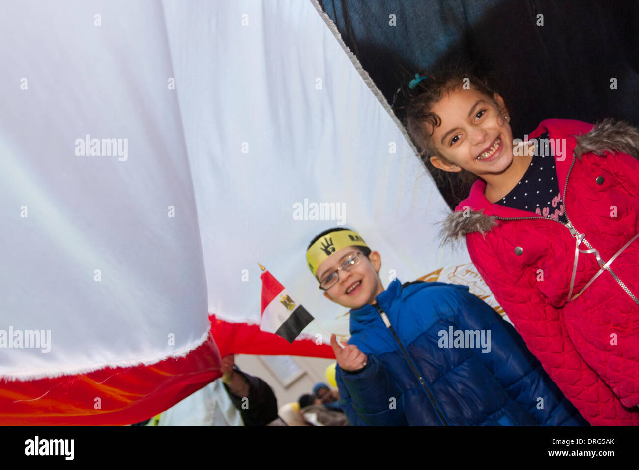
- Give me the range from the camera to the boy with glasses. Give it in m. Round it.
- 1.8m
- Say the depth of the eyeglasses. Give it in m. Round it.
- 1.8m
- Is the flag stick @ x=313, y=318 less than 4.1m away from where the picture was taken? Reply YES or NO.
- YES
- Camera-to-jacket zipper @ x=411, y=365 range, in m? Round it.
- 1.8m
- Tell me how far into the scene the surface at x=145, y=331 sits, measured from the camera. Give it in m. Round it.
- 1.7m
